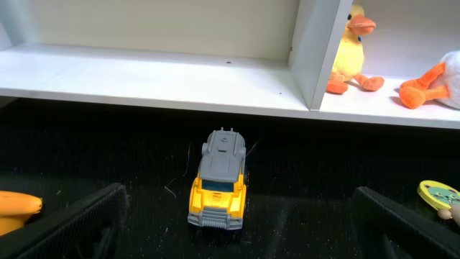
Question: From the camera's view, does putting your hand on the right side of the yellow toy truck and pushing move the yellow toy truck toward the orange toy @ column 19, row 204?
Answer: yes

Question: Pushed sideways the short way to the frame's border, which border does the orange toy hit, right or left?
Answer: left

